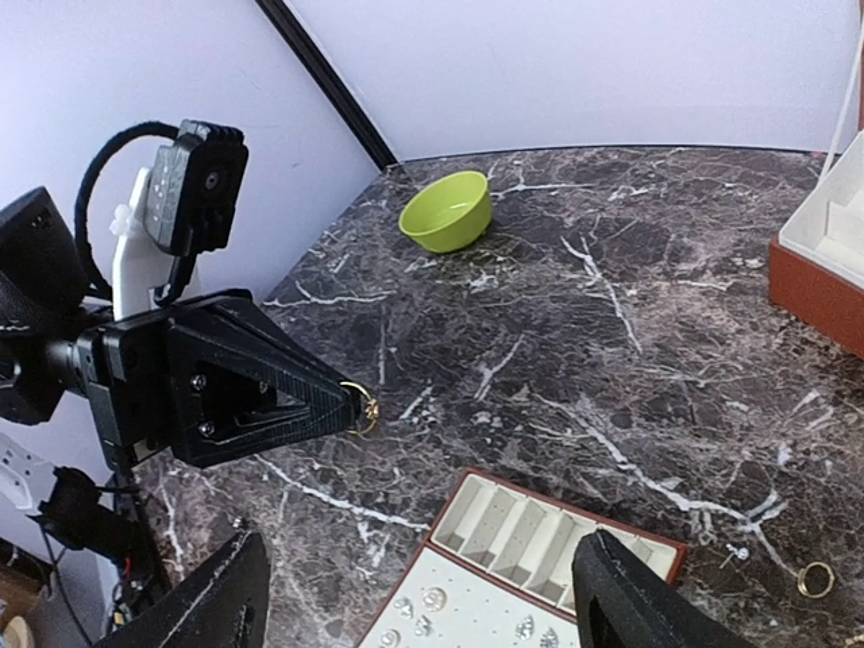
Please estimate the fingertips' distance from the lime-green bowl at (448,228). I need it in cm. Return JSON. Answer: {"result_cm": 41.2}
